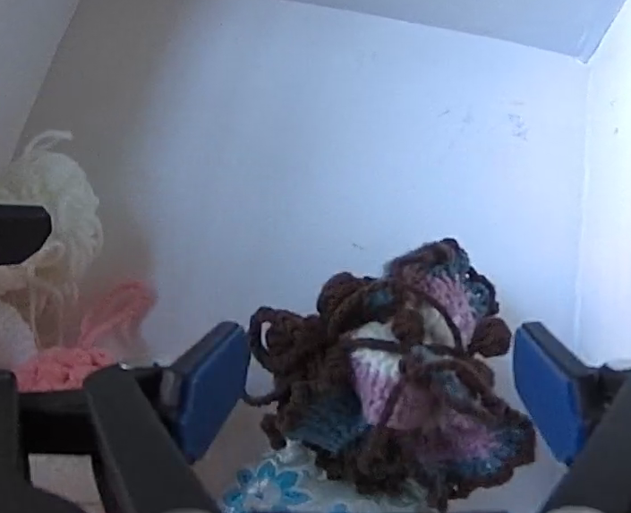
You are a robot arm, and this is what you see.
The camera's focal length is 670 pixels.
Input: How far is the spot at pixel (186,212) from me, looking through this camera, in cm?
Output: 27.0 cm
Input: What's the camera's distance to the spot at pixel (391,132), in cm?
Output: 27.8 cm
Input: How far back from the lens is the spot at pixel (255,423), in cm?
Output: 24.3 cm
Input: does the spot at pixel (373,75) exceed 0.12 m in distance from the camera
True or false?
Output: True
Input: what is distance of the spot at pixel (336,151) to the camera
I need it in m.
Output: 0.276 m
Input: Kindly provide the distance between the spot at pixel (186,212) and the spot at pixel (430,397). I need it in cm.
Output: 12.9 cm
